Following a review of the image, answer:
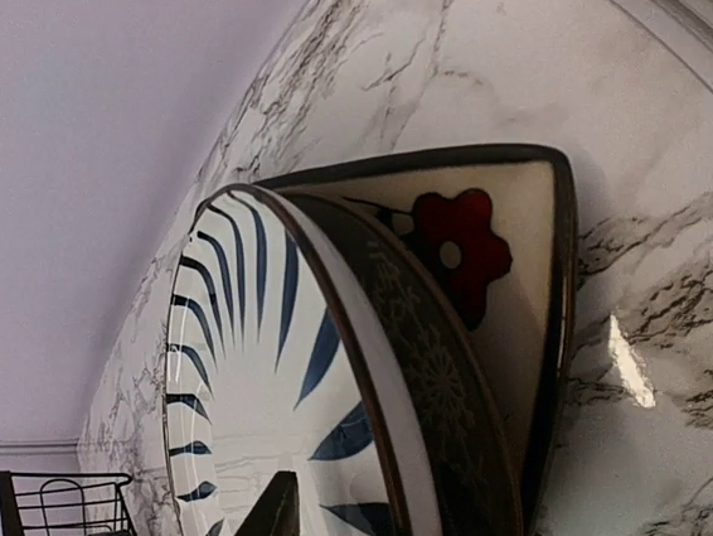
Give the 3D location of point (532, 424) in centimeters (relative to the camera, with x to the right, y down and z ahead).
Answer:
(4.1, 3.6, 9.1)

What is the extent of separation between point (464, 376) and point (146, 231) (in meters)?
0.358

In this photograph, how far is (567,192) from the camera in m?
0.092

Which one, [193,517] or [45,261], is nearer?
[193,517]

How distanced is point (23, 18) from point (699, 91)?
31.3 centimetres

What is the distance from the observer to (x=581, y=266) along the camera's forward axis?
0.107 m

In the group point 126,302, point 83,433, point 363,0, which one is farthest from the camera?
point 83,433

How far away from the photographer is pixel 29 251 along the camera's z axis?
0.325 m

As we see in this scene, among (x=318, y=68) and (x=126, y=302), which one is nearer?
(x=318, y=68)

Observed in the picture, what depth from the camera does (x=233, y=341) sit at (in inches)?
6.39

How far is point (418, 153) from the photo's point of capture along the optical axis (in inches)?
4.86

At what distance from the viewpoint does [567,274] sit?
90 mm

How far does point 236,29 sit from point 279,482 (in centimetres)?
25.8

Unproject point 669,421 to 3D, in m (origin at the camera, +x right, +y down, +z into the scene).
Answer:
(0.078, 0.038, 0.084)

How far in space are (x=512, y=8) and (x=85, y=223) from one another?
0.360 meters

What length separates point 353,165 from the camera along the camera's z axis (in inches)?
5.55

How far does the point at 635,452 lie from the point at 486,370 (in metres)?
0.047

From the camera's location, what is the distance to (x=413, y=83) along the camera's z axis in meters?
0.156

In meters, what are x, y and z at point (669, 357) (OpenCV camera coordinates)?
(0.078, 0.022, 0.087)

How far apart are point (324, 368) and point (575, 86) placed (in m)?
0.109

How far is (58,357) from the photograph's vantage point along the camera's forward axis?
49.7 centimetres

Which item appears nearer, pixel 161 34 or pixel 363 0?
pixel 363 0

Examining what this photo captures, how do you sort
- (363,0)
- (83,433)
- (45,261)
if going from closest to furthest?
(363,0) < (45,261) < (83,433)
